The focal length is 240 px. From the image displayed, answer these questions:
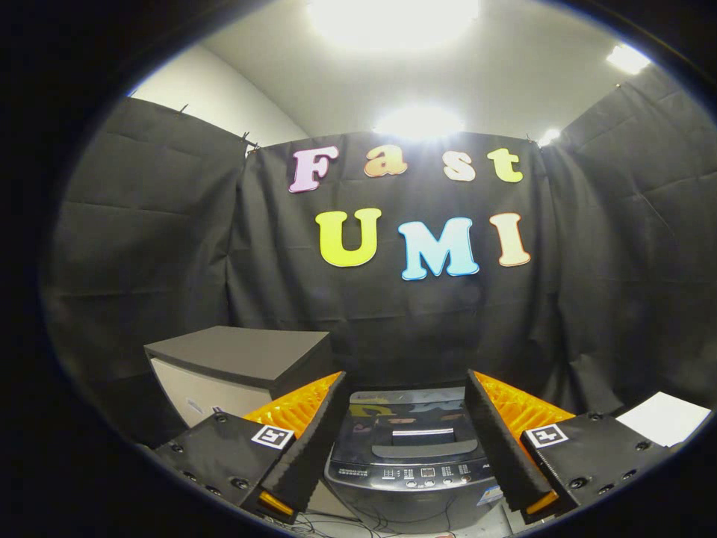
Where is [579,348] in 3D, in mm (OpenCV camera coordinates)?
(924, 396, 674)

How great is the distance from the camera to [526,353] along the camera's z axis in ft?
3.066

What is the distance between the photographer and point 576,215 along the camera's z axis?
79.2 centimetres

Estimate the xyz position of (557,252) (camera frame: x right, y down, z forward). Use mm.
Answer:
(968, -107, 914)

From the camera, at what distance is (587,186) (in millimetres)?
721

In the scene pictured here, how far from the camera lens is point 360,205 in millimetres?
1190

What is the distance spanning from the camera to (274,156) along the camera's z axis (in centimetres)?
126.2

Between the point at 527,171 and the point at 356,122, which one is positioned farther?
the point at 356,122

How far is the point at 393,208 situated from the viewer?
115.2 centimetres

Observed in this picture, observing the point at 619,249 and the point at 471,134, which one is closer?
the point at 619,249

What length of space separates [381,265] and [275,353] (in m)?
0.773

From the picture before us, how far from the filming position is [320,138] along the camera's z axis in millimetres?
1284

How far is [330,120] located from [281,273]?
2413 mm

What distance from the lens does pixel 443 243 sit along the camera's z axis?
106.7 cm

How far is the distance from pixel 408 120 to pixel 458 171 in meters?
1.785

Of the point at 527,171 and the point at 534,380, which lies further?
the point at 527,171

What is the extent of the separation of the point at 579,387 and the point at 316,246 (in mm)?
1457
